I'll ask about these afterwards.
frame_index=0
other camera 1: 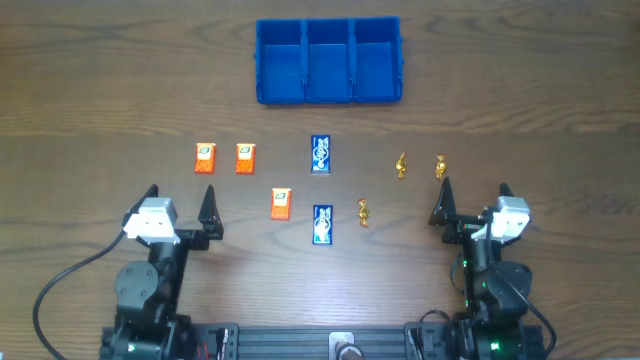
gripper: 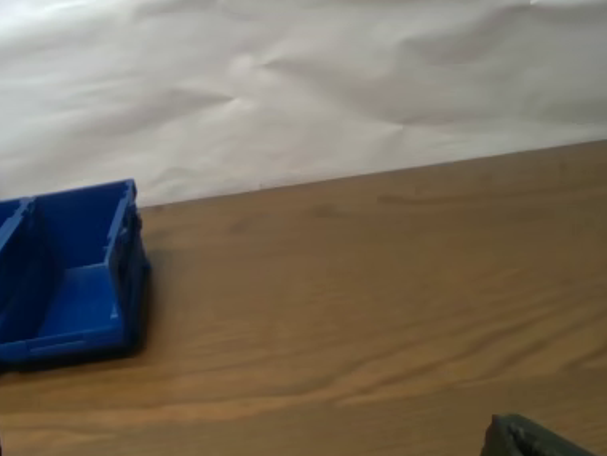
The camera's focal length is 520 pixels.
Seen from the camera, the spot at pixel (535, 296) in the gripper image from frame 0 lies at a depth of 0.406 meters.
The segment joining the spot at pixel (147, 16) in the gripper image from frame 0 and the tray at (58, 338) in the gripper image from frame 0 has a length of 0.327 meters.
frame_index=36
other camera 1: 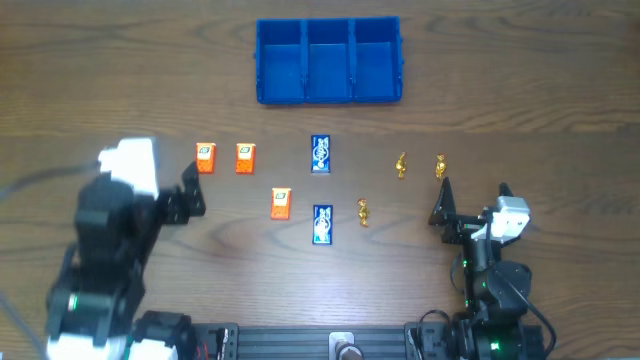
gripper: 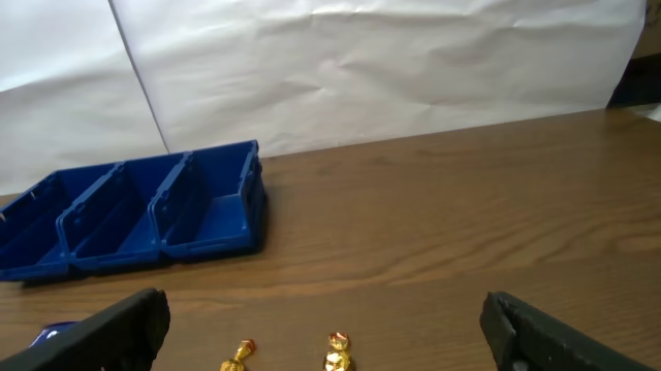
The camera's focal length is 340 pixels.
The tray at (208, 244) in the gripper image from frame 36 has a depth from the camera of 0.365 meters.
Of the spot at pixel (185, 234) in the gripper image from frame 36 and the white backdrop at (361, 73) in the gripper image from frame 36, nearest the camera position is the spot at pixel (185, 234) in the gripper image from frame 36.
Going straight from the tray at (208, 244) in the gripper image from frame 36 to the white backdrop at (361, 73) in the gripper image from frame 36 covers 0.357 meters.
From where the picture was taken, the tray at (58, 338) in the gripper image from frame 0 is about 0.343 meters away.
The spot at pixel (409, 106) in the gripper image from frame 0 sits 0.592 meters from the camera.
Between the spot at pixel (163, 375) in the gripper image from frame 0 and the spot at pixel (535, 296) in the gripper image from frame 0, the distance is 0.279 meters.
